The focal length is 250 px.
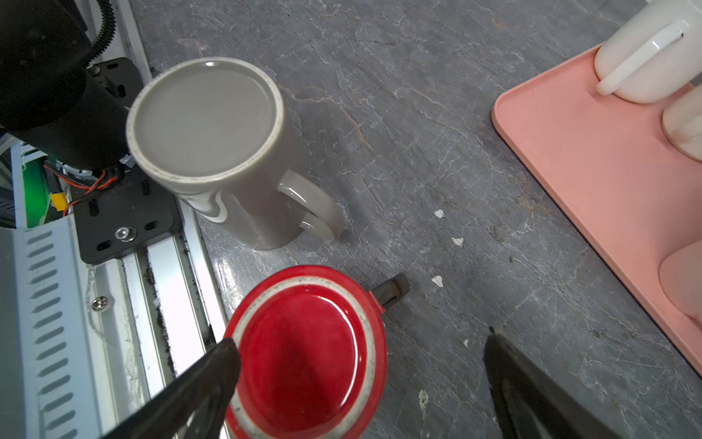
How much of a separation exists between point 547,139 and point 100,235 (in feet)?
1.43

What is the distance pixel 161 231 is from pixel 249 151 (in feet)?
0.47

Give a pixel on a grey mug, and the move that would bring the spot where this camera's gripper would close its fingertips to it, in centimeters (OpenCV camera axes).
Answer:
(212, 125), offset (-7.4, -9.1, 3.1)

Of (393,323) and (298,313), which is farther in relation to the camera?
(393,323)

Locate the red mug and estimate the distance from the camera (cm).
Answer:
(304, 353), 12.0 cm

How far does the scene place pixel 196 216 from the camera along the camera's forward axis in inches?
8.71

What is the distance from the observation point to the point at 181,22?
0.985ft

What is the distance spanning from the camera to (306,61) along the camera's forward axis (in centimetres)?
29.4

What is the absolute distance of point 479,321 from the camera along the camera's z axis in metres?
0.21

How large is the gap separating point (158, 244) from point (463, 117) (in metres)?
0.32

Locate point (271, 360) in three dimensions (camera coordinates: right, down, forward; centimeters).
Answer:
(-4.3, 6.7, 11.8)

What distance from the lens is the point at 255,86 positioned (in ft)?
0.44

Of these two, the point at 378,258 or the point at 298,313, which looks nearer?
the point at 298,313

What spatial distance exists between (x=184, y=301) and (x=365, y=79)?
275 mm

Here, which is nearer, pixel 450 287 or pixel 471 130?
pixel 450 287

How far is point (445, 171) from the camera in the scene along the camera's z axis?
0.26 metres

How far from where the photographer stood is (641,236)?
0.24 meters

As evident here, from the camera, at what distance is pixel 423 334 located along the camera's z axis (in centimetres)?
20.3

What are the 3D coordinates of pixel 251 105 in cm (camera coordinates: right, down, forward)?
(-5.8, -5.2, 13.1)
